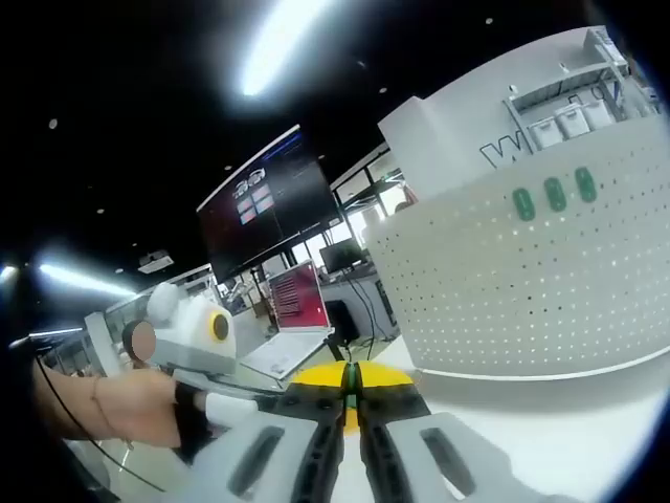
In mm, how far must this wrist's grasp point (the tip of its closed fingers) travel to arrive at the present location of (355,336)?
2782

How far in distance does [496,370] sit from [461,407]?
3.87 inches

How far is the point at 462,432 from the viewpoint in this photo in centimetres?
4.6

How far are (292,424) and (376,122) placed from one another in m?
3.456

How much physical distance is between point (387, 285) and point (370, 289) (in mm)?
2179

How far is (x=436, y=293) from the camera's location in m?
0.382

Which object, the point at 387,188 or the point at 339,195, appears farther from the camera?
the point at 339,195

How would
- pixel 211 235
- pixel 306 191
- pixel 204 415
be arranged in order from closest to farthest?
pixel 204 415 < pixel 306 191 < pixel 211 235

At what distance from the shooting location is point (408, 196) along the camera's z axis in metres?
2.732

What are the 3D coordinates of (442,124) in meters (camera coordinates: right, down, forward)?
(1.185, -1.689, 2.260)

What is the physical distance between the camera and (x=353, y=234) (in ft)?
16.199

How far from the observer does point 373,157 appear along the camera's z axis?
3.824 meters

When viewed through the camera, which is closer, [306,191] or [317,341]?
[306,191]

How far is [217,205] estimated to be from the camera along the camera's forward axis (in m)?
0.751

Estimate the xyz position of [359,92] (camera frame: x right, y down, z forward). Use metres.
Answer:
(0.127, -1.939, 2.084)

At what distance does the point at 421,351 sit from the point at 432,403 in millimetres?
131

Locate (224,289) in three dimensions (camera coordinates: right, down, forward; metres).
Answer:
(-3.031, 0.789, 4.768)

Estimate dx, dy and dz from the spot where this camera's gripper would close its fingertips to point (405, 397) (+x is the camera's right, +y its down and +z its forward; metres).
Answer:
(0.010, -0.004, -0.060)

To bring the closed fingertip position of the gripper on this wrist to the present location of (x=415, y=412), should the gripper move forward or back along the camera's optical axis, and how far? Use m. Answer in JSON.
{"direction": "back", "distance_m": 0.070}

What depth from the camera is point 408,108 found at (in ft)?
7.862

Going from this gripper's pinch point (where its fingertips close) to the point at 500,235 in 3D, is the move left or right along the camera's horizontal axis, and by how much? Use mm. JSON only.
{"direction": "right", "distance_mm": 206}

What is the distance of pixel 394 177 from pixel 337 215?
11.506 feet

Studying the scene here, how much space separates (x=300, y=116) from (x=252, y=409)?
2.821 m

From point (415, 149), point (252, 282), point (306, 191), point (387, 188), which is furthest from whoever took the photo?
point (252, 282)

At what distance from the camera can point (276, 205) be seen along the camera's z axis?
0.669m

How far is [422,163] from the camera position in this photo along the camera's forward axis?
2.578 m

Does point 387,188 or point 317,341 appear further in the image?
point 387,188
